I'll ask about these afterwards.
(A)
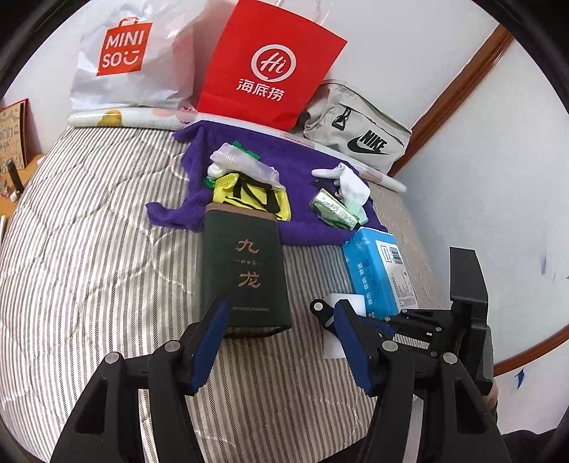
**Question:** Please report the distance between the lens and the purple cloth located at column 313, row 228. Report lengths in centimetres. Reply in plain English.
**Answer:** From the lens, the purple cloth located at column 313, row 228 is about 29 centimeters away.

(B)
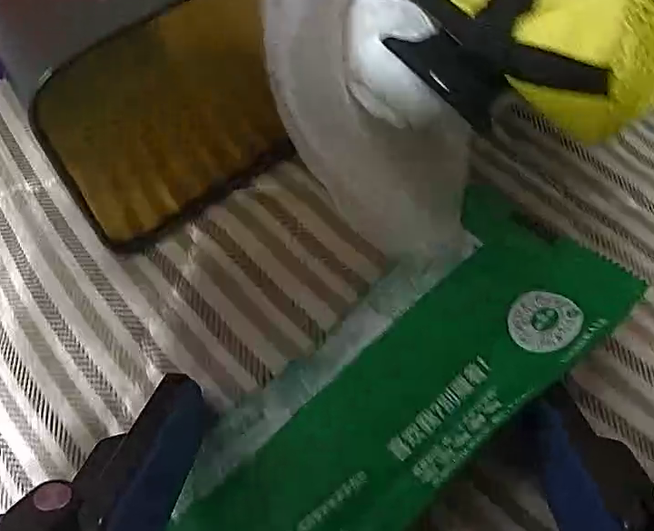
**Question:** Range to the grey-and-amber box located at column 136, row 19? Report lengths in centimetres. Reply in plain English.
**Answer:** The camera is separated from the grey-and-amber box located at column 136, row 19 by 10 centimeters.

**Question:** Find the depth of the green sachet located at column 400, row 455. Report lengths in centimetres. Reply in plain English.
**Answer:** The distance from the camera to the green sachet located at column 400, row 455 comes out to 11 centimeters.

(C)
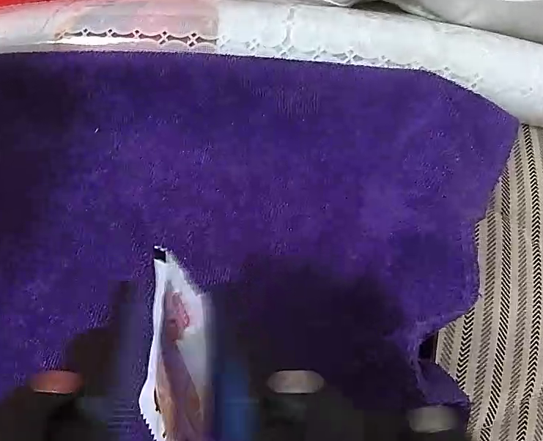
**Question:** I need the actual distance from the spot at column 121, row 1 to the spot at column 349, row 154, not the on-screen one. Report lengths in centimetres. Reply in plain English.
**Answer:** Measured in 3D, the distance from the spot at column 121, row 1 to the spot at column 349, row 154 is 14 centimeters.

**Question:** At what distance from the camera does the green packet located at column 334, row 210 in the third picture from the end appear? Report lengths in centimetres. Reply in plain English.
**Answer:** The green packet located at column 334, row 210 in the third picture from the end sits 31 centimeters from the camera.

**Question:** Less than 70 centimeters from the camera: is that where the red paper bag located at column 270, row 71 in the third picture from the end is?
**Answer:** Yes

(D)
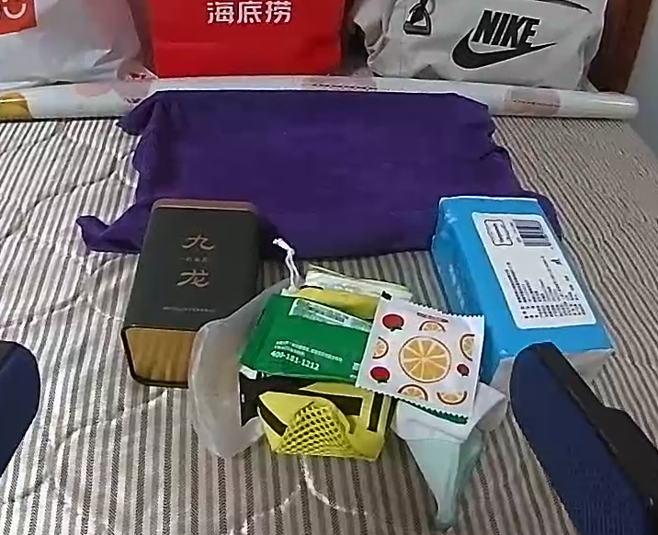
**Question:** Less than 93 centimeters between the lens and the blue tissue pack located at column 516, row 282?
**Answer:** Yes

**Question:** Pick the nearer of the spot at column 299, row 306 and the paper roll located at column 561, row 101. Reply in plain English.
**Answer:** In the depth comparison of the spot at column 299, row 306 and the paper roll located at column 561, row 101, the closer one is the spot at column 299, row 306.

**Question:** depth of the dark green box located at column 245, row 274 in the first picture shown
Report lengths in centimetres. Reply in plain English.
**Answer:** From where the picture was taken, the dark green box located at column 245, row 274 in the first picture shown is about 18 centimeters away.

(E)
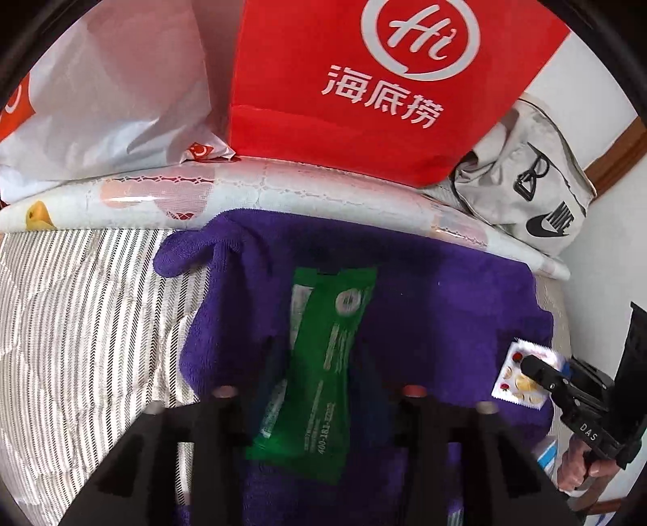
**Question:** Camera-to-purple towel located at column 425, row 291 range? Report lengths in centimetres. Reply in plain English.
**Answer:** Along the camera's viewing axis, the purple towel located at column 425, row 291 is 19 centimeters out.

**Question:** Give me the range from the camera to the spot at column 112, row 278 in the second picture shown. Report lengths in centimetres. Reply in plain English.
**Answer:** Measured from the camera, the spot at column 112, row 278 in the second picture shown is 14 centimeters away.

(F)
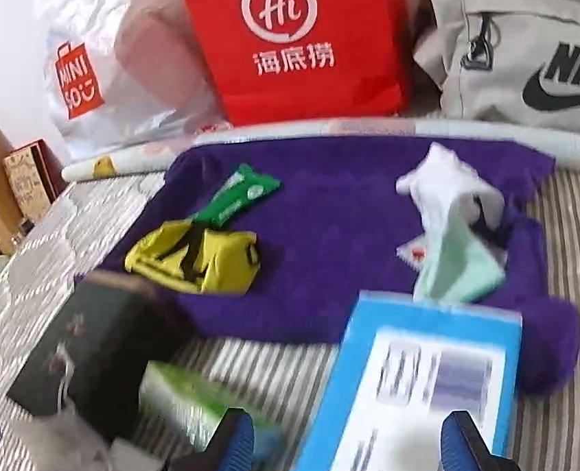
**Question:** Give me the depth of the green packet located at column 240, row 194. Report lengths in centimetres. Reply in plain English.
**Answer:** The distance from the camera to the green packet located at column 240, row 194 comes out to 41 centimeters.

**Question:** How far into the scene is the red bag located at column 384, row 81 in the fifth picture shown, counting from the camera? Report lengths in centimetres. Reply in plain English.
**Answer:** The red bag located at column 384, row 81 in the fifth picture shown is at a depth of 13 centimeters.

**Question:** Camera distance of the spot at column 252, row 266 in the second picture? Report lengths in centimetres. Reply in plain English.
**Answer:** The distance from the camera to the spot at column 252, row 266 in the second picture comes out to 14 centimeters.

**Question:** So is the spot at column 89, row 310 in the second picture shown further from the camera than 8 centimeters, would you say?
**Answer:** Yes

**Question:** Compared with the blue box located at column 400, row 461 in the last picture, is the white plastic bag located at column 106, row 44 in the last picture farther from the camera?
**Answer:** Yes

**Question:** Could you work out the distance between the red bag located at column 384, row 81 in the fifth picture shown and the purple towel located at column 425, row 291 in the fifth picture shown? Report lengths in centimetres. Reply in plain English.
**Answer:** The distance separating the red bag located at column 384, row 81 in the fifth picture shown and the purple towel located at column 425, row 291 in the fifth picture shown is roughly 17 centimeters.

